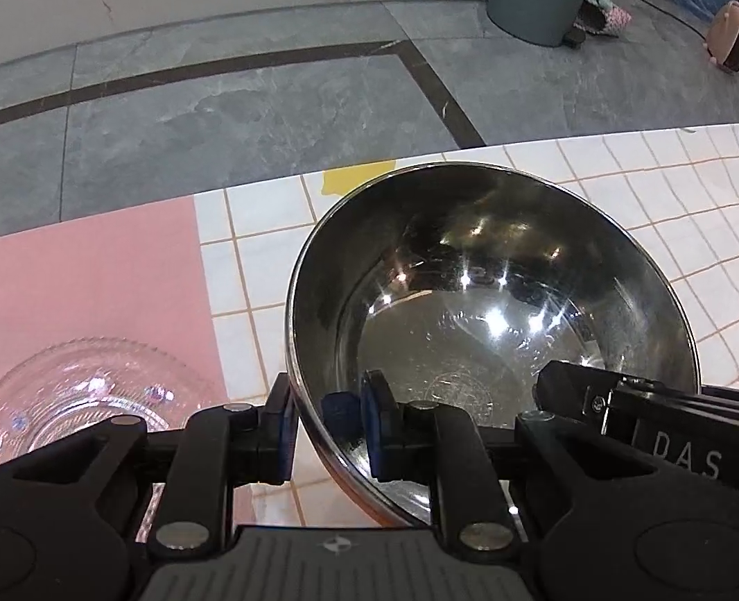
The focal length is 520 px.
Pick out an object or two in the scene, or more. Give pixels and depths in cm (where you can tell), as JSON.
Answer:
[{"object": "steel bowl", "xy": [493, 312], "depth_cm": 19.4}, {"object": "clear glass bowl", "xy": [84, 402]}, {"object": "pink mat", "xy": [8, 298], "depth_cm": 25.9}]

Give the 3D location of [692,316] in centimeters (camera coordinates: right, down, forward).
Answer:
(23.3, 1.5, 32.1)

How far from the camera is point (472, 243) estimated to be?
0.19 m

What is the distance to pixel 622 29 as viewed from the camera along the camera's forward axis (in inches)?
52.14

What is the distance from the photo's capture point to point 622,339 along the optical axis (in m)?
0.17

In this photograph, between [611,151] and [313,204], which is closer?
[313,204]

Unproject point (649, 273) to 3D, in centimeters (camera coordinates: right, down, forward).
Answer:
(10.1, -0.8, 16.6)

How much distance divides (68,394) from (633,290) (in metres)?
0.27

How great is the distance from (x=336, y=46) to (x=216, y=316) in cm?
101.5

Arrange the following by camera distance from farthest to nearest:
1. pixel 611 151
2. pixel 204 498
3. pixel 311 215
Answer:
1. pixel 611 151
2. pixel 311 215
3. pixel 204 498

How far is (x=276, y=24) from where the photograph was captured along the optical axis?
3.681ft

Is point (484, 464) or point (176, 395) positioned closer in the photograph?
point (484, 464)

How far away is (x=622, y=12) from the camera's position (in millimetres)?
1286

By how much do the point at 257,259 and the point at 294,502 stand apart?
14.0 centimetres

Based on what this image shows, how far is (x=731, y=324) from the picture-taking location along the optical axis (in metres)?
0.32

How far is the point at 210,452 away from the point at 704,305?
0.37m

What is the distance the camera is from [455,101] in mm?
1049

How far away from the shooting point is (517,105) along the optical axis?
1.08 meters
